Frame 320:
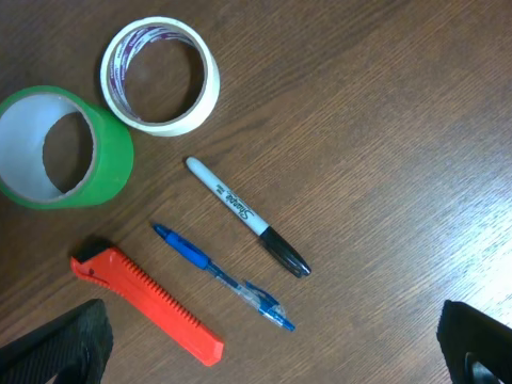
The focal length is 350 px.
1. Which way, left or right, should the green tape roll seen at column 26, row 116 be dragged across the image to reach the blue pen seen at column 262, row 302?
Right
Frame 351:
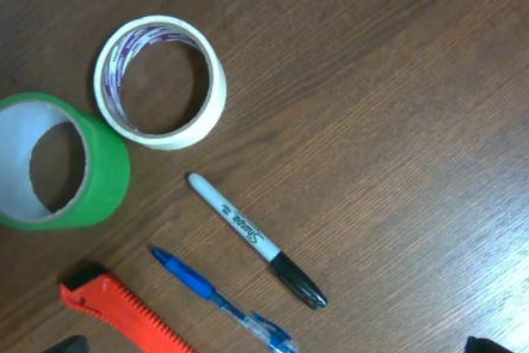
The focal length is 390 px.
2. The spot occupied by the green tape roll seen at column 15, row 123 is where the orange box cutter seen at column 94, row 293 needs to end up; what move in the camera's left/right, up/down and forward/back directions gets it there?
Left 5.0cm, up 12.1cm, back 1.4cm
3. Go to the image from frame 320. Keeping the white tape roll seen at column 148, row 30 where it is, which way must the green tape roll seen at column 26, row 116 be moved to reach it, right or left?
Right
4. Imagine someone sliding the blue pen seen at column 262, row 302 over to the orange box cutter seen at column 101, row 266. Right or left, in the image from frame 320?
Left
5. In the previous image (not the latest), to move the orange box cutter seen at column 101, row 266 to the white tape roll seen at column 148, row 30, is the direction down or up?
Up
